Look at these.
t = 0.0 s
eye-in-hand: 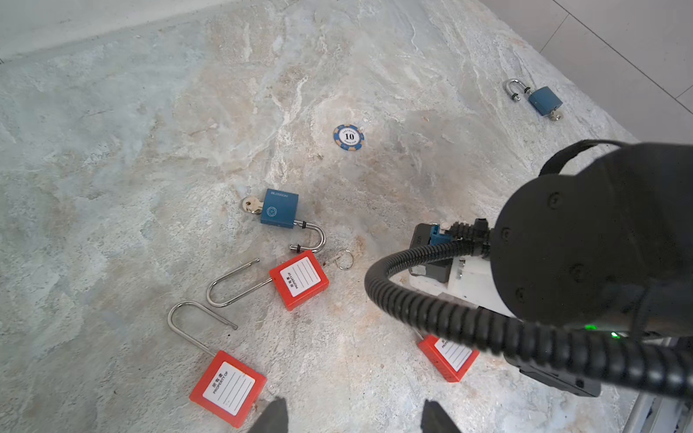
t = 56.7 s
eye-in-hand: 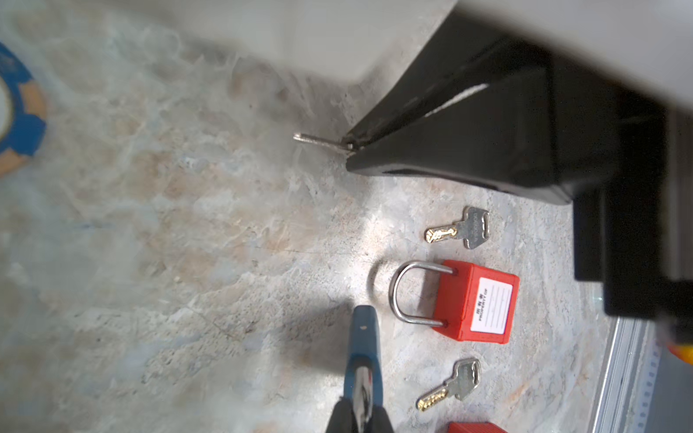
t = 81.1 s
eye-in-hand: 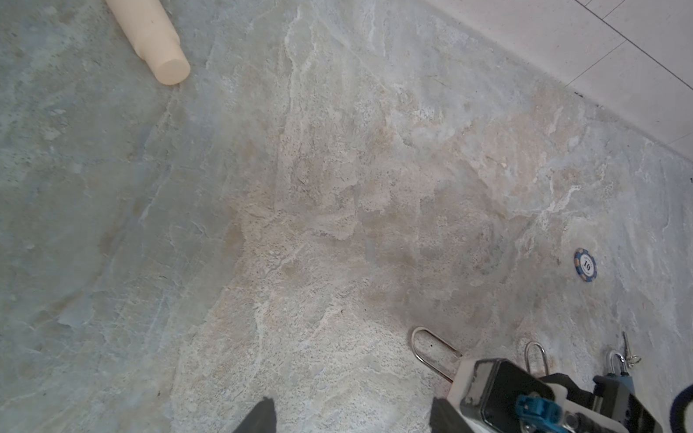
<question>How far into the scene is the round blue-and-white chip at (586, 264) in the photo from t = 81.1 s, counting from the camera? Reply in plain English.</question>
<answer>Maybe 0.369 m.</answer>
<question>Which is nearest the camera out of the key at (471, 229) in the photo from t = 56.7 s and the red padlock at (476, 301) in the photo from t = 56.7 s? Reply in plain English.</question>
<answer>The red padlock, by the look of it.</answer>
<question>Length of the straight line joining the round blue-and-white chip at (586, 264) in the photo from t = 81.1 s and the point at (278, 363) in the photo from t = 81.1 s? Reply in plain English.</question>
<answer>Best guess: 0.398 m.</answer>
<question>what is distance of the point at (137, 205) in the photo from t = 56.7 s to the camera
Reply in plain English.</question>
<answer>The depth is 0.101 m.</answer>
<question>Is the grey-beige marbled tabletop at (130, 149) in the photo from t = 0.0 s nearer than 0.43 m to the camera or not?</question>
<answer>yes</answer>
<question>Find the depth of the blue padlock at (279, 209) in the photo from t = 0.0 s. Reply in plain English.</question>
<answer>I'd estimate 0.314 m.</answer>
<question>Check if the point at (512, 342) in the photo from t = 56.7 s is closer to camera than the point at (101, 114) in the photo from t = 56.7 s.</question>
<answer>no</answer>
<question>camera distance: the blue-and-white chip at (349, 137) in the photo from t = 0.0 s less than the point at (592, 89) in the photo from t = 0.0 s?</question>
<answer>yes</answer>
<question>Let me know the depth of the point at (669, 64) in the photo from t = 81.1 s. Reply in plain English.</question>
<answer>0.468 m or so.</answer>
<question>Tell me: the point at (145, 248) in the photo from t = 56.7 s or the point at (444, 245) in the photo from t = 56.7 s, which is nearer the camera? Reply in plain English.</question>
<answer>The point at (145, 248) in the photo from t = 56.7 s is closest.</answer>
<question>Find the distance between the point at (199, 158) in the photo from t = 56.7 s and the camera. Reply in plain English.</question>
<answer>I'd estimate 0.110 m.</answer>
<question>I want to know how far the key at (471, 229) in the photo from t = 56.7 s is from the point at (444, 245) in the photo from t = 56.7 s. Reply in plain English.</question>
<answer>The distance is about 0.023 m.</answer>
